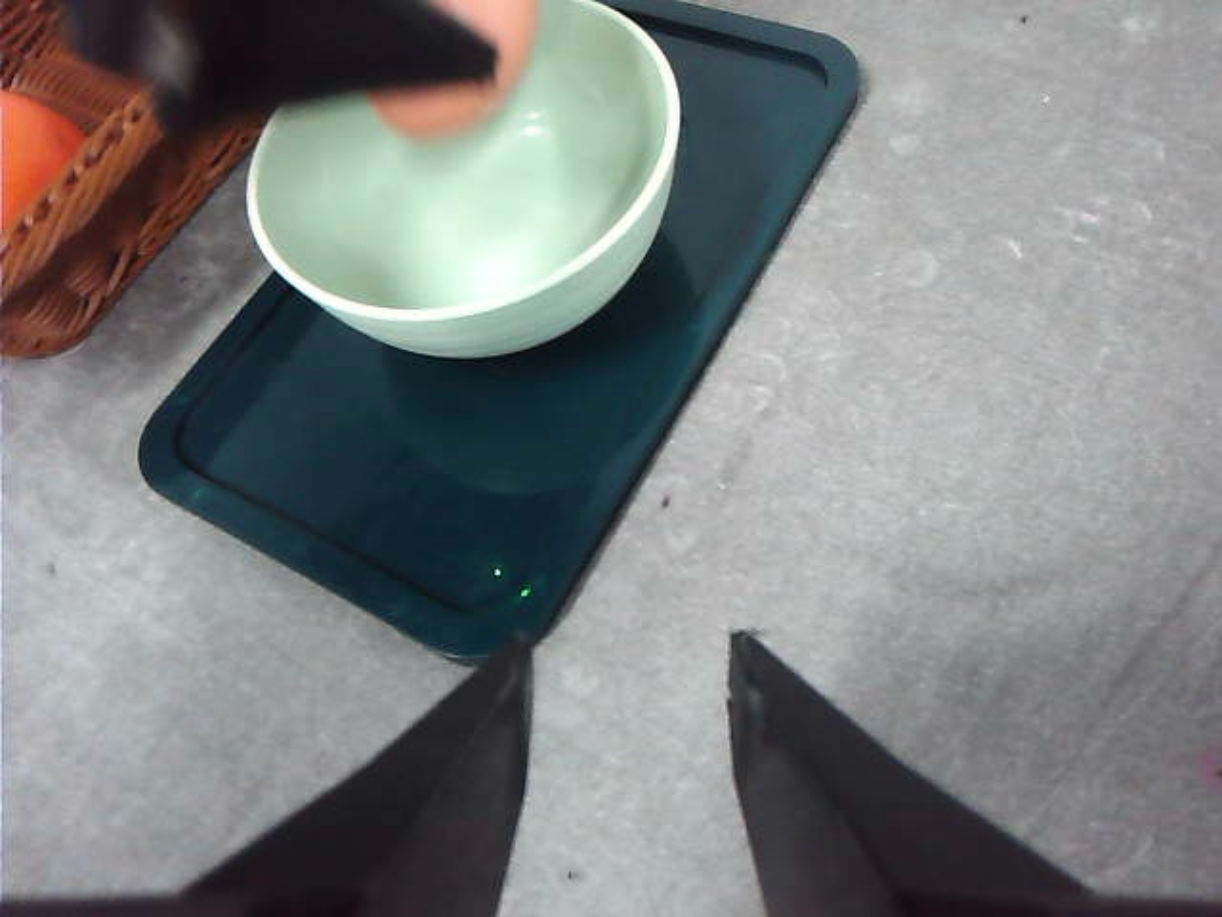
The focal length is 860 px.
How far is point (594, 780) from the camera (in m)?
0.233
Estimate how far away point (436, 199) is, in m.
0.311
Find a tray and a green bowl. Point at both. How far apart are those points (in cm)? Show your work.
Tray: at (573, 459), depth ≈ 27.2 cm
Green bowl: at (487, 230), depth ≈ 31.1 cm
Gap in the image plane ≈ 8.9 cm
Depth gap = 31.1 − 27.2 = 3.9 cm
Distance = √(gap in the image plane² + depth gap²) = √(8.9² + 3.9²) = 9.7 cm
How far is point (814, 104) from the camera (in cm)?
32.3
